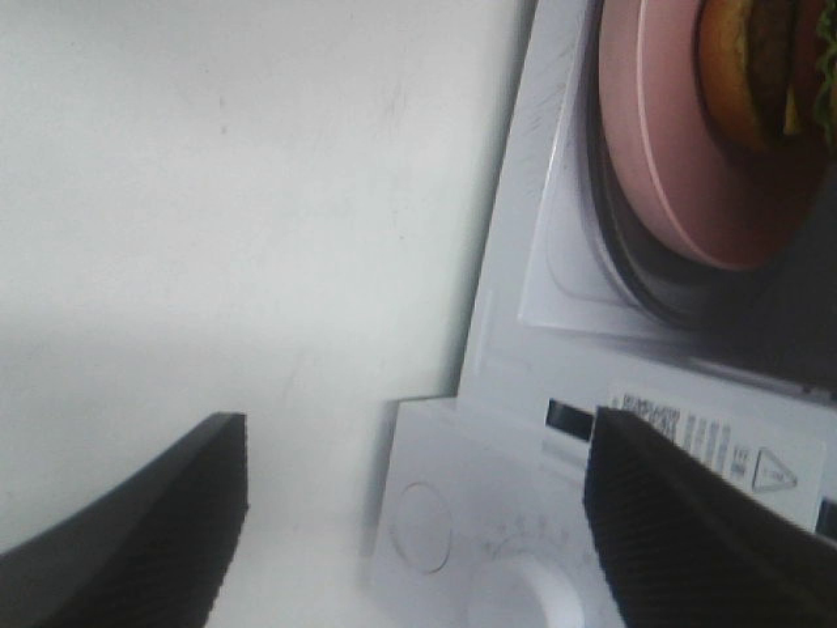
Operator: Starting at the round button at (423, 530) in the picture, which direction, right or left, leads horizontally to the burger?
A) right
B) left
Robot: A)
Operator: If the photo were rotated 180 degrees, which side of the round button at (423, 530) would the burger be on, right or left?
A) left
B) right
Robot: A)
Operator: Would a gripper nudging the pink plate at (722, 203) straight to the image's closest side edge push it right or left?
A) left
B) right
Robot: B)
